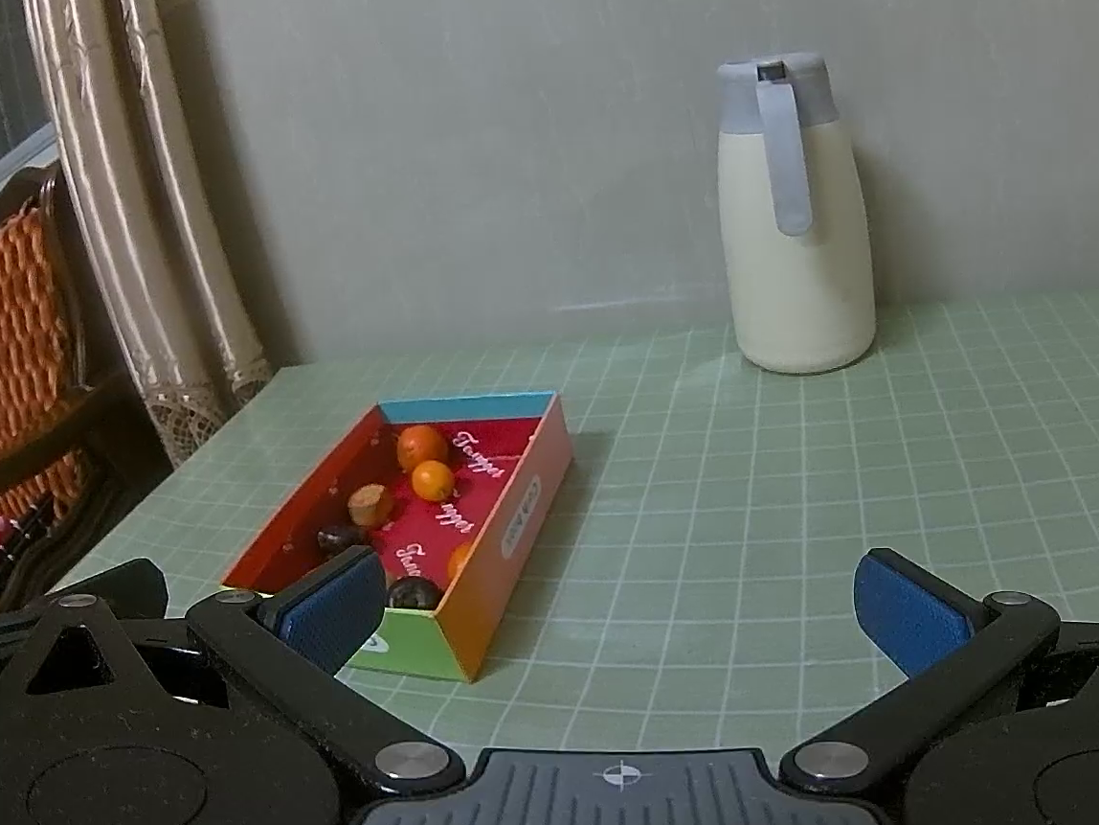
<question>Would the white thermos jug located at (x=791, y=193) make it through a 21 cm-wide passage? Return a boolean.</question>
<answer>True</answer>
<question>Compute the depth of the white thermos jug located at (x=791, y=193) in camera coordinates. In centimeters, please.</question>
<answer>50.2 cm.</answer>
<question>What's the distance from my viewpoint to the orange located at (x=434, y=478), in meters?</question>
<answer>0.527 m.</answer>
